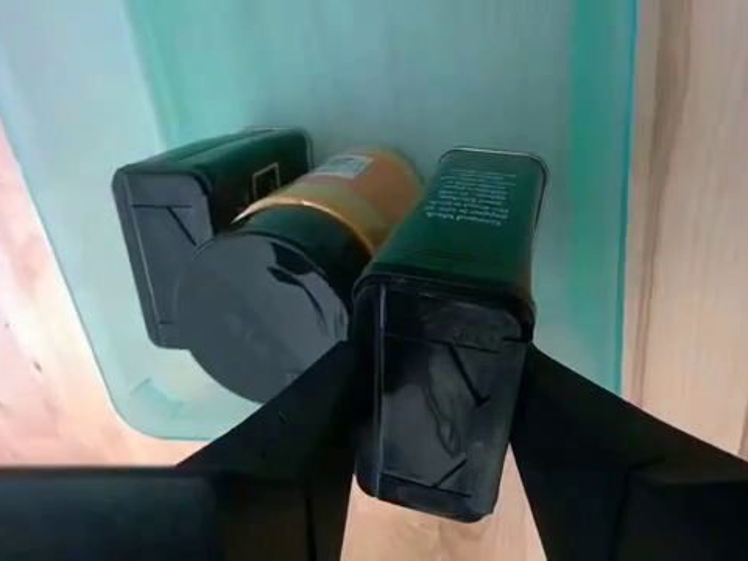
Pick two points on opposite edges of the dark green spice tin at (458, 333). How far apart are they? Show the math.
Physical size ~ 3.0 cm
Edge pixels: (352, 320), (530, 342)
Apparent size = sqrt((530 - 352)**2 + (342 - 320)**2) = 179 px
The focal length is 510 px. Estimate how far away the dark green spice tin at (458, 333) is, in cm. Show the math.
Depth = focal length * physical size / apparent size = 510 * 3.0 / 179 = 8.5 cm
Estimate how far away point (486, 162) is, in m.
0.135
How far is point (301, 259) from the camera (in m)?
0.105
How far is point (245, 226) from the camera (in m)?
0.111
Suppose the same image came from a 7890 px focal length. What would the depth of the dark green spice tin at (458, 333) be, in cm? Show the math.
Depth = focal length * physical size / apparent size = 7890 * 3.0 / 179 = 132.2 cm
